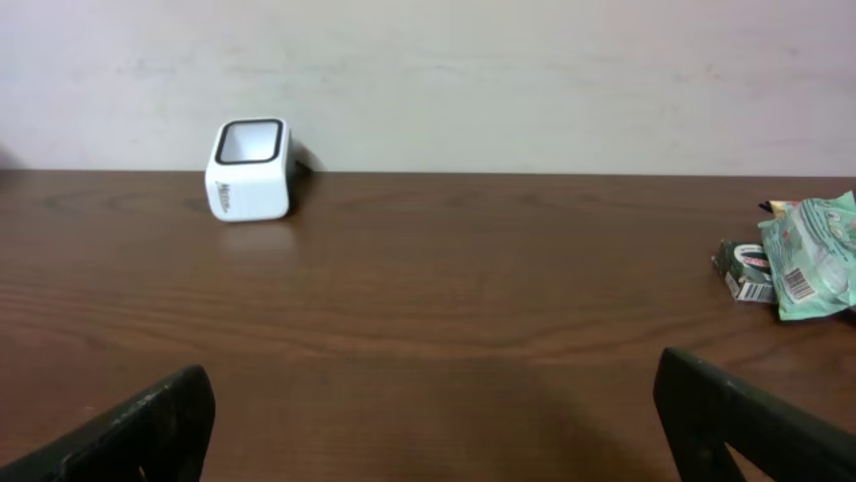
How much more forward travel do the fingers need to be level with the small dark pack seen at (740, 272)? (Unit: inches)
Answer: 10.3 in
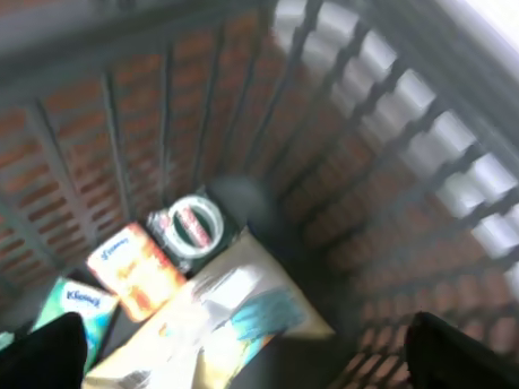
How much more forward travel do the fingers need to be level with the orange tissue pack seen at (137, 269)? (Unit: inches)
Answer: 7.9 in
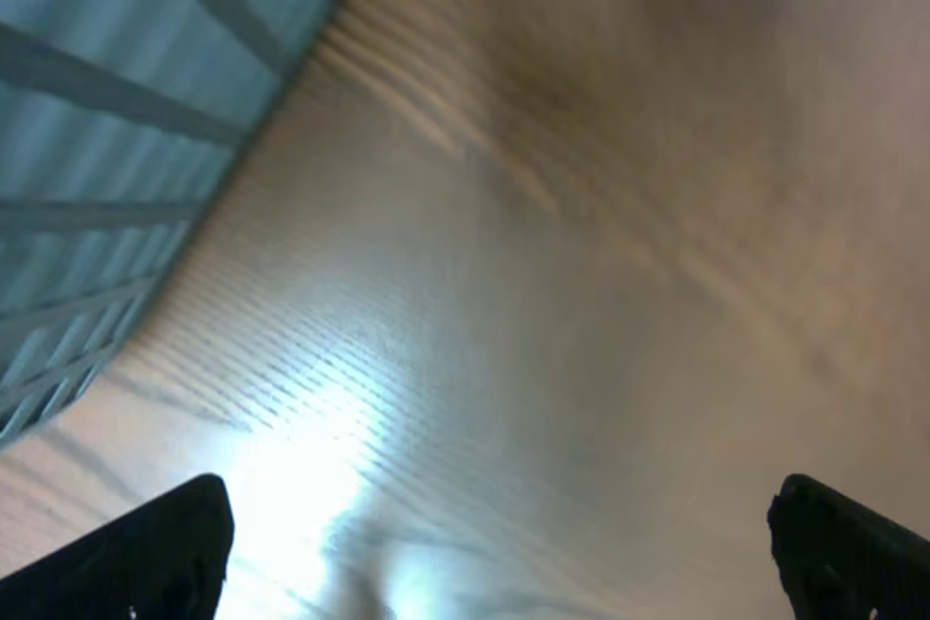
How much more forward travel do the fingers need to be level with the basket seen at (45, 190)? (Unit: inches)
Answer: 2.6 in
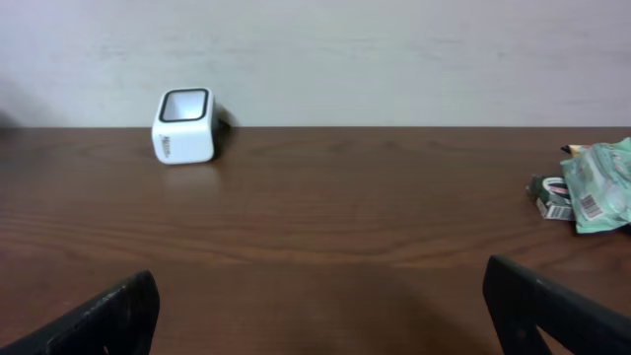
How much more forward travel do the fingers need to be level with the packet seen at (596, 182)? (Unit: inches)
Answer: 9.2 in
